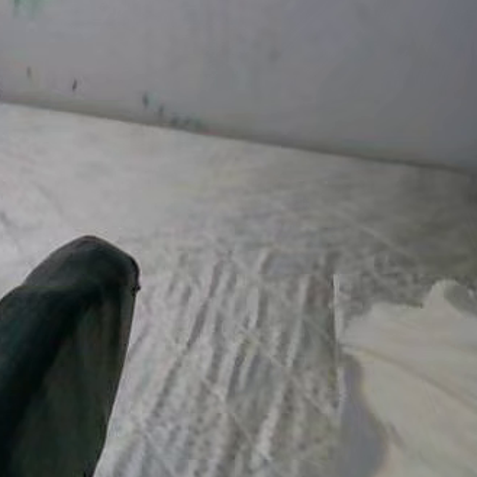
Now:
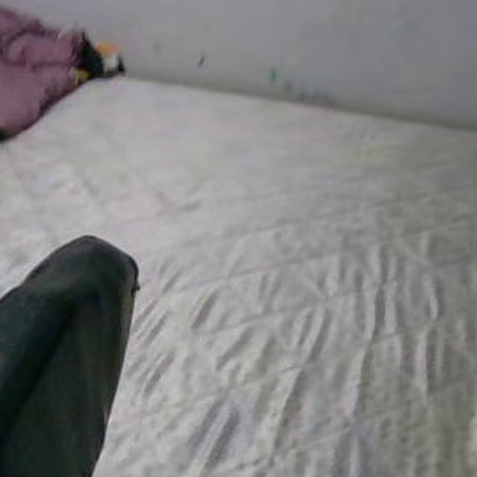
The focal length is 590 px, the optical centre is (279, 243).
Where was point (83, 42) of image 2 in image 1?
out of view
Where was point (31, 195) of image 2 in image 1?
out of view
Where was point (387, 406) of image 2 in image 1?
[183, 413]
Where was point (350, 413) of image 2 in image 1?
[142, 420]
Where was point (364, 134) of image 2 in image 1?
[228, 157]
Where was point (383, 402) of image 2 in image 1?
[179, 409]
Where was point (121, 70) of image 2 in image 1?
out of view
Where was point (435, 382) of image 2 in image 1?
[237, 388]
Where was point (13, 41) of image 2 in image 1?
out of view
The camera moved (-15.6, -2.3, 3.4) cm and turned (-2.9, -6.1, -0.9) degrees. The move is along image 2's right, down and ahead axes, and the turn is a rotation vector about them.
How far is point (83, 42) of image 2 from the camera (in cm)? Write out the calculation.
Match in image 1: out of view, so can't triangulate
Depth by eye ~ 142.4 cm
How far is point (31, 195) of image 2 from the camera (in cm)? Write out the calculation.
Match in image 1: out of view, so can't triangulate
Depth by eye ~ 98.0 cm
